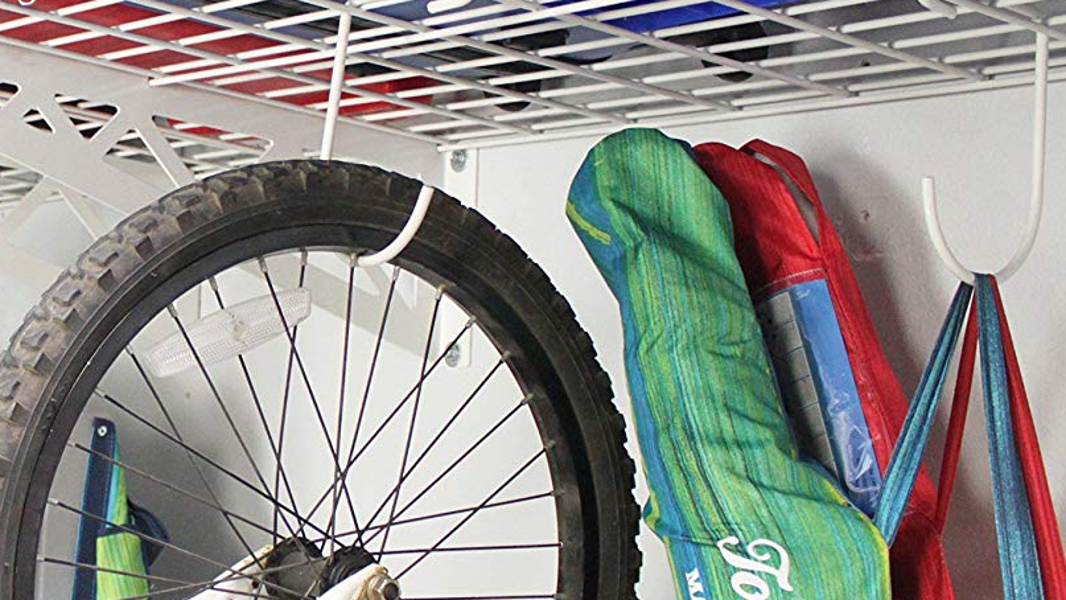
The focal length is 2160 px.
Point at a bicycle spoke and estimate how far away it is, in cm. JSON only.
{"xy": [342, 386], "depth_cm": 178.9}
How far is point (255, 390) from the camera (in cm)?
200.5
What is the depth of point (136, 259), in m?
1.346
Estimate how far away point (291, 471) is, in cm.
199.0
